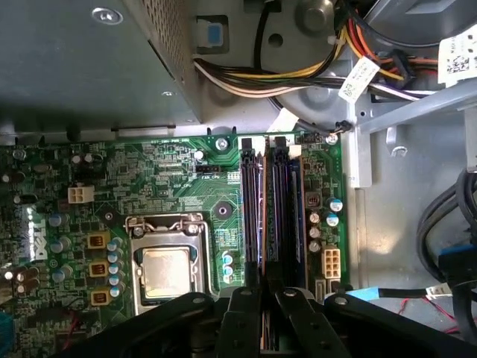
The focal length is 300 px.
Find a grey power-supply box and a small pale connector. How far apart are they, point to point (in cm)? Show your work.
Grey power-supply box: at (82, 66), depth ≈ 9.2 cm
Small pale connector: at (330, 263), depth ≈ 18.5 cm
Offset in the image plane ≈ 13.8 cm
Depth offset = 18.5 - 9.2 = 9.3 cm
Distance = √(offset in the image plane² + depth offset²) = √(13.8² + 9.3²) = 16.6 cm
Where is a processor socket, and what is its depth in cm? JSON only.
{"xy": [166, 268], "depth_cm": 19.0}
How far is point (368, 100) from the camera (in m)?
0.199
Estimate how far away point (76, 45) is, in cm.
7.8
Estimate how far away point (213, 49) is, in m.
0.200
